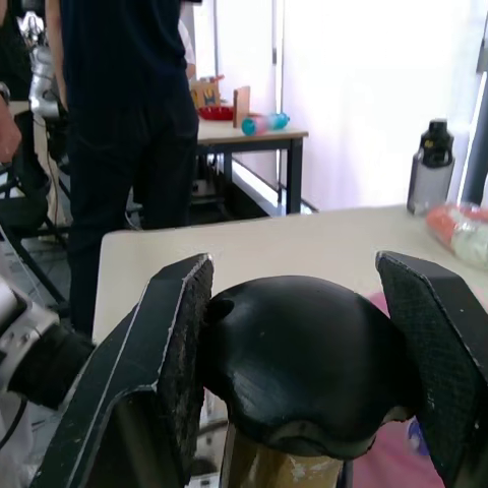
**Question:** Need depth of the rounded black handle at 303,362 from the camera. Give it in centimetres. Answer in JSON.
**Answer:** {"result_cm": 6.9}

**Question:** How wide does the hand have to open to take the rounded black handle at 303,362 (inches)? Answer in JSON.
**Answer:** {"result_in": 1.7}

